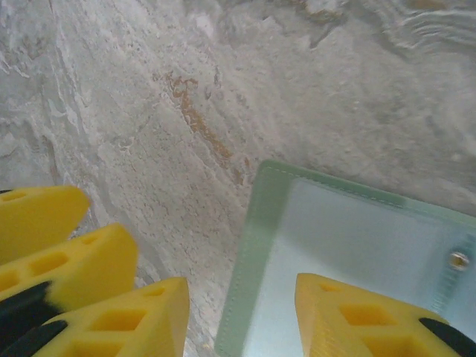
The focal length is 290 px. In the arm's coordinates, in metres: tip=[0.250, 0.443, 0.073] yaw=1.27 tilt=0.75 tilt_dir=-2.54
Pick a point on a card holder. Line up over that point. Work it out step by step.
Card holder: pixel (335, 230)
Spot straight below the gripper: (308, 252)
Error right in the picture ≈ 0.012 m
Error up in the picture ≈ 0.011 m
Picture right, in the arm's axes = (cos(yaw), sin(yaw)) = (cos(1.27), sin(1.27)) = (0.296, 0.955)
Picture up, in the arm's axes = (-sin(yaw), cos(yaw)) = (-0.955, 0.296)
Move = error right × picture right + error up × picture up = 0.012 × (0.296, 0.955) + 0.011 × (-0.955, 0.296) = (-0.007, 0.015) m
Goal = tip + move = (0.250, 0.443) + (-0.007, 0.015) = (0.243, 0.458) m
Length of the move = √((-0.007)² + 0.015²) = 0.017 m
Lined up before the move (within 0.02 m)? 0.017 < 0.02, so yes
